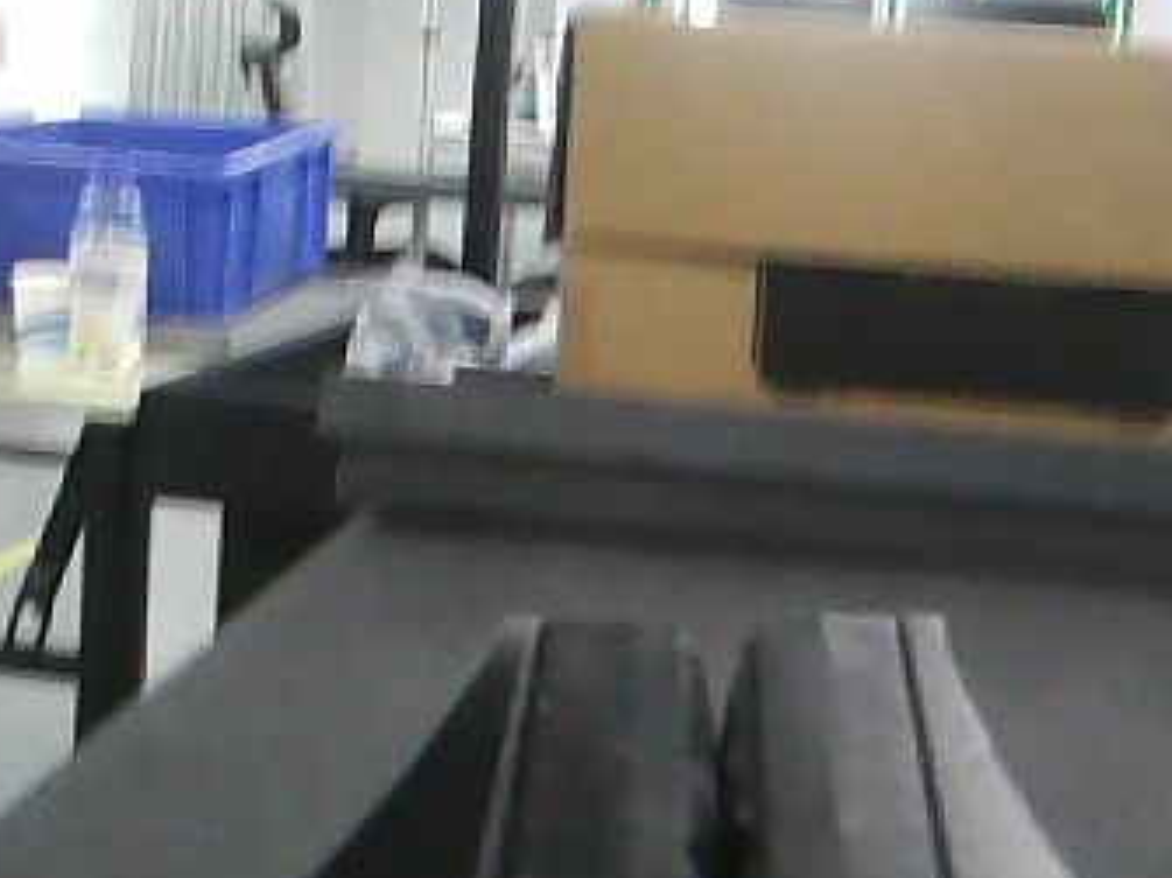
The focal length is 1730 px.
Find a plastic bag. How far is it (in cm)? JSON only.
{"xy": [428, 323], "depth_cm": 148.2}
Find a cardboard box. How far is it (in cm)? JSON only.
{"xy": [1058, 236], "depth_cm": 94.0}
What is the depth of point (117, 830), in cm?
59.2
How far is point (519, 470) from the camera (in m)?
0.958
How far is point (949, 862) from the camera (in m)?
0.083
